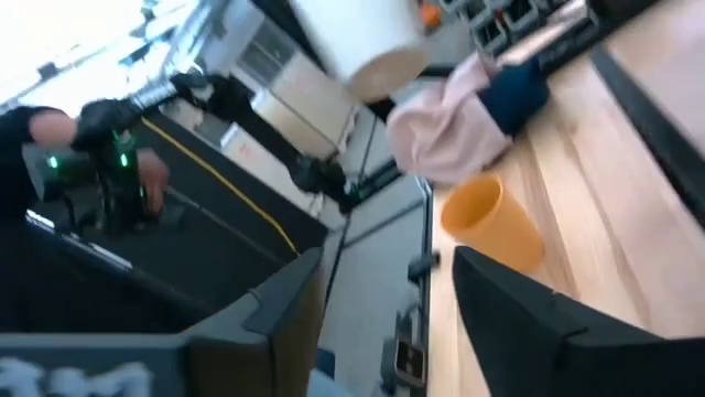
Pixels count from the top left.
Depth estimate for the spot at pixel (666, 140), please. Answer: 1.2 ft
Which one's nearer, the spot at pixel (358, 377) or the spot at pixel (231, 300)? Answer: The spot at pixel (358, 377)
Could you tell me how far apart the spot at pixel (674, 60) and the spot at pixel (358, 377) really are? Answer: 5.6 ft
the depth at the spot at pixel (74, 73)? Answer: 9.1 ft
depth from camera for the spot at pixel (137, 253) Answer: 6.7 ft
How far off is the spot at pixel (137, 253) from the spot at pixel (231, 300)? Answer: 2.1 ft
